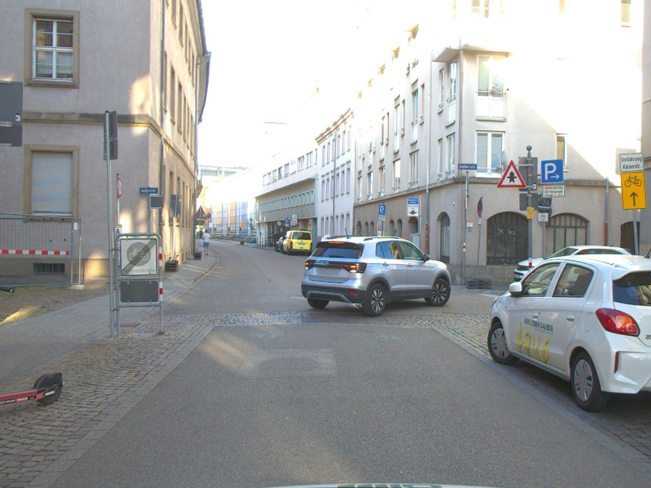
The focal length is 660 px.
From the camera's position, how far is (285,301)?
15503mm

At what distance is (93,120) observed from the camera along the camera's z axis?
22.0 meters

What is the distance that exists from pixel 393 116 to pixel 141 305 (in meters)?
21.3

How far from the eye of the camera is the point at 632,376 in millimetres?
5905

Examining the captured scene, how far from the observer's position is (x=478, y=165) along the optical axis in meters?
23.4

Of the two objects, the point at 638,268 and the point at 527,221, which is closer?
the point at 638,268

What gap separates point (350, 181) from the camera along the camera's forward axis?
4743 cm

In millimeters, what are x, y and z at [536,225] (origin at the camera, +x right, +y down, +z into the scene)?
(7635, -633, 23469)

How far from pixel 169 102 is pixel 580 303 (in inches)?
908

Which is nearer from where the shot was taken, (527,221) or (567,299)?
(567,299)

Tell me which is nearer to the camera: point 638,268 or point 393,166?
point 638,268

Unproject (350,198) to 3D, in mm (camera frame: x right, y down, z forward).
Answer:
(1748, -3059, 46469)

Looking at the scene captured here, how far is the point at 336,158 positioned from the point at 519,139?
29.5 m

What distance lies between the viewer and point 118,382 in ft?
24.0

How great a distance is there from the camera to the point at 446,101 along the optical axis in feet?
81.6

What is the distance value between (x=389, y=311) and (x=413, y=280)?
0.99 metres

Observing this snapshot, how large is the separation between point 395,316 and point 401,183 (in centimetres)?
1898

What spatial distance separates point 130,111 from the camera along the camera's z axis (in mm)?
22123

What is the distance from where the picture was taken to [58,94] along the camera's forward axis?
21918mm

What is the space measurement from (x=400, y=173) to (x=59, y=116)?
53.8ft

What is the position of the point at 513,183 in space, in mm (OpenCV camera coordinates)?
(3555, -1093, 12280)

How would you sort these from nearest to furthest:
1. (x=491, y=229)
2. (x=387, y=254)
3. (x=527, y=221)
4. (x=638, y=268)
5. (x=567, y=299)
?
(x=638, y=268) < (x=567, y=299) < (x=387, y=254) < (x=527, y=221) < (x=491, y=229)

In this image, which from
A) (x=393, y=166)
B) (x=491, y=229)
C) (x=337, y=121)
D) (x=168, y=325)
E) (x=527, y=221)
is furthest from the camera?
(x=337, y=121)
